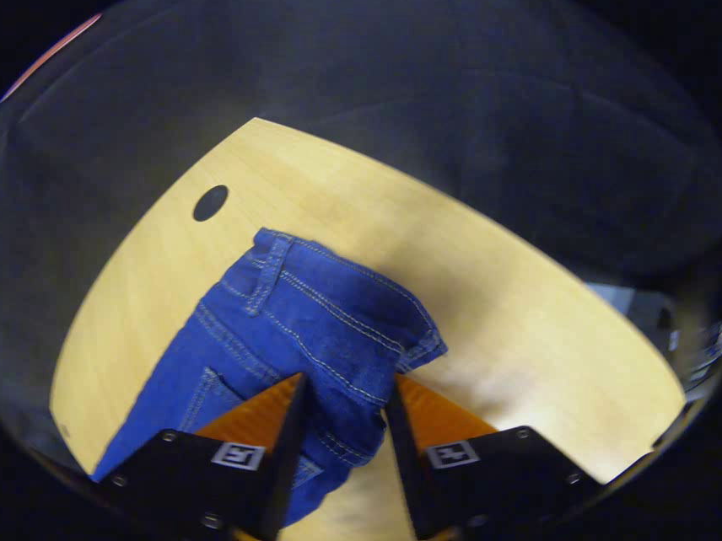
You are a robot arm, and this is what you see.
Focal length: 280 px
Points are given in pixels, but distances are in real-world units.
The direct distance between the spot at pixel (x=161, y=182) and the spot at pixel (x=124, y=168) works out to 8.2 cm.
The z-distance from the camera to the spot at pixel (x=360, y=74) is 30.2 cm.
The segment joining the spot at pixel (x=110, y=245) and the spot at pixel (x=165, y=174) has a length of 17.7 cm.
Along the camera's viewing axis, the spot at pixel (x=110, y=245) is 31.4 cm out.
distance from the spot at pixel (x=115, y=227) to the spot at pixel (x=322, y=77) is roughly 43.7 cm
